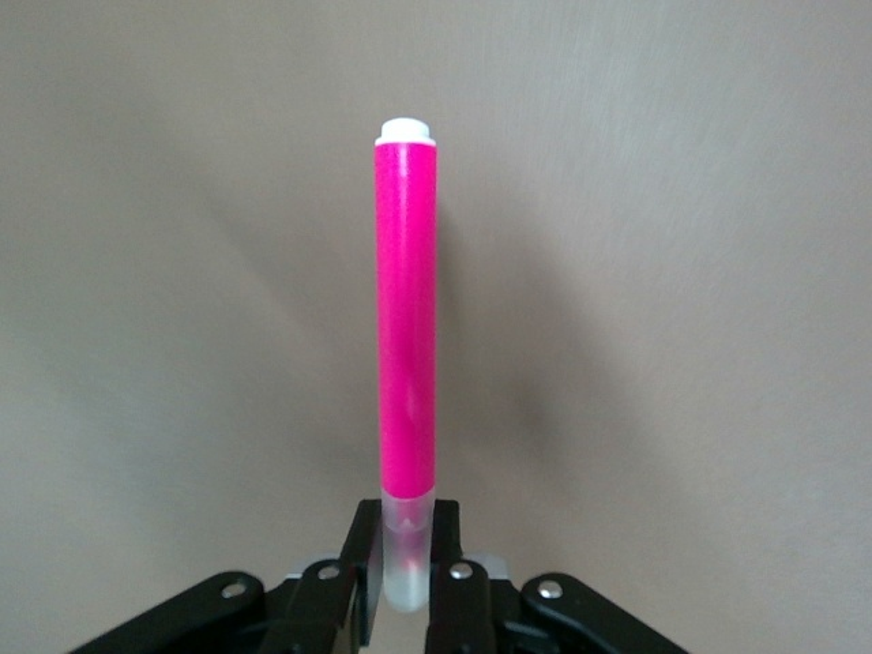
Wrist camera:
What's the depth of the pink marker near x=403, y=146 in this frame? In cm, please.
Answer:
11.6
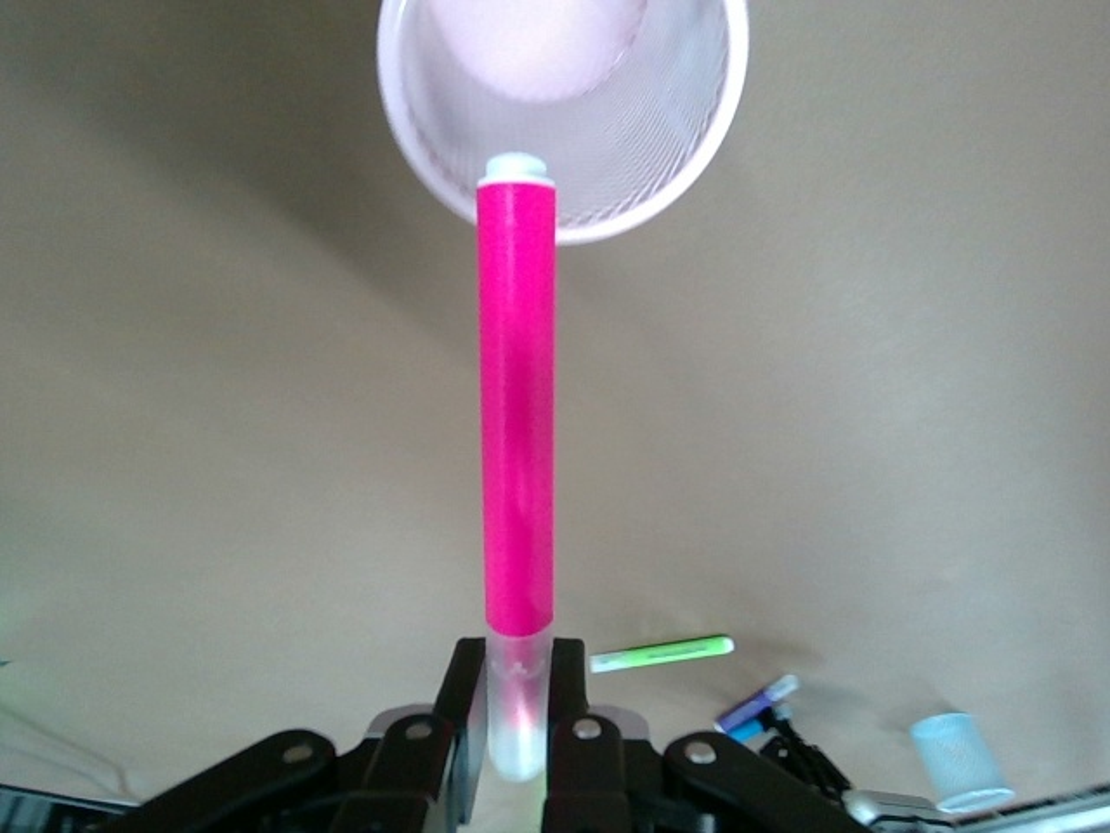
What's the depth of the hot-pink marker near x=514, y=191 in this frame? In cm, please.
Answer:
11.7
